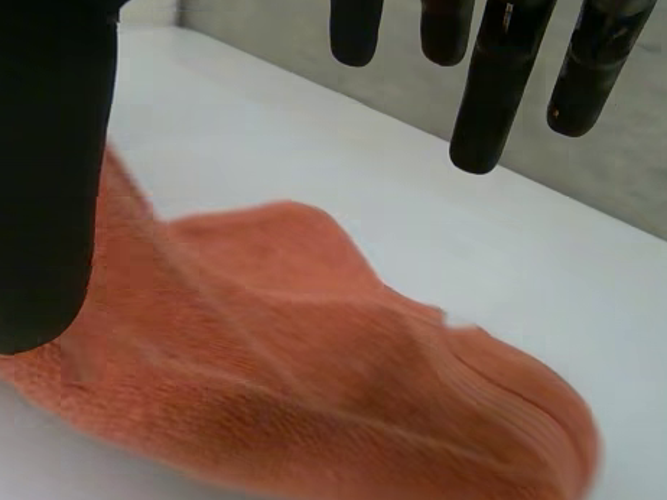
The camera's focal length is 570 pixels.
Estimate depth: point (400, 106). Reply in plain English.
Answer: Roughly 75 centimetres.
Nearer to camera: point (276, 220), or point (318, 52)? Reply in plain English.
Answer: Closer: point (276, 220)
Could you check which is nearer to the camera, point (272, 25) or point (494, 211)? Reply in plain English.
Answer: Point (494, 211) sits closer.
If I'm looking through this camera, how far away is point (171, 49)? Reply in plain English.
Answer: Close to 80 centimetres.
